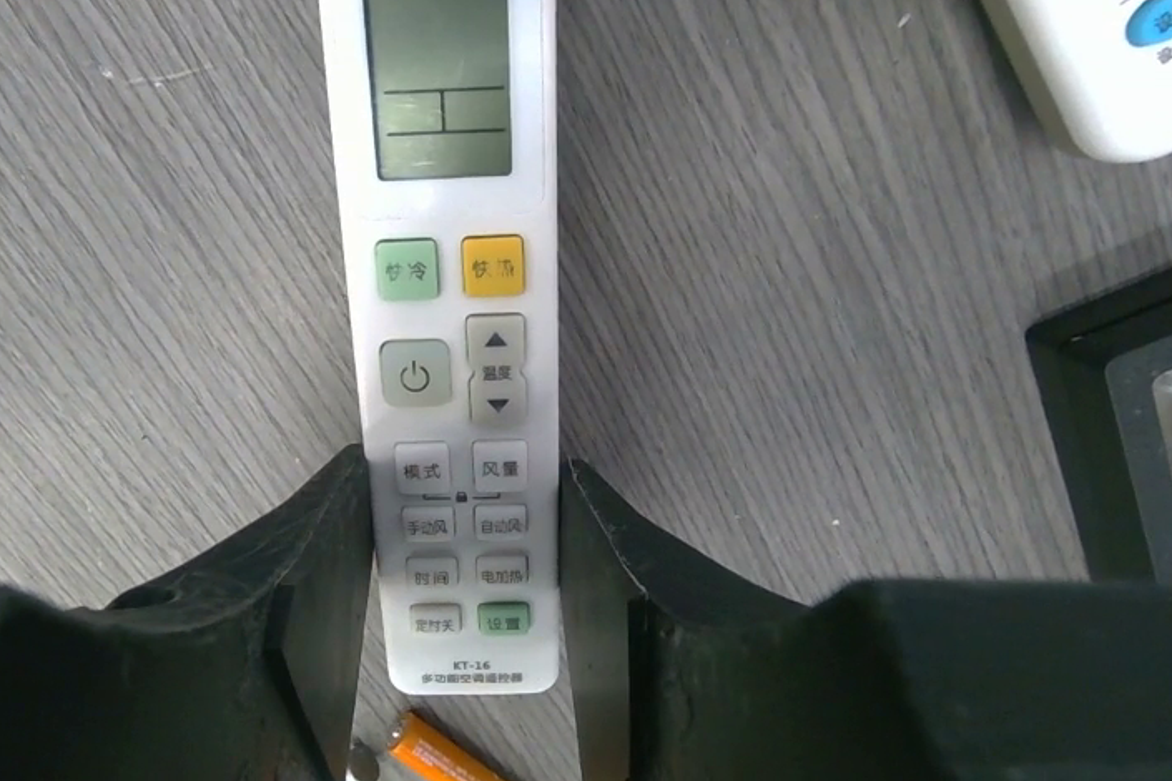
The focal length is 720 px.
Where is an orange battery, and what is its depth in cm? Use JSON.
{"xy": [421, 748], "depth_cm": 17.0}
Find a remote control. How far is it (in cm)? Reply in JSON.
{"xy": [439, 50], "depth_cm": 10.7}
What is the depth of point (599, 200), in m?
0.132
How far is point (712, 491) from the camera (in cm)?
15.2
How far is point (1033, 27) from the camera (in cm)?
10.2
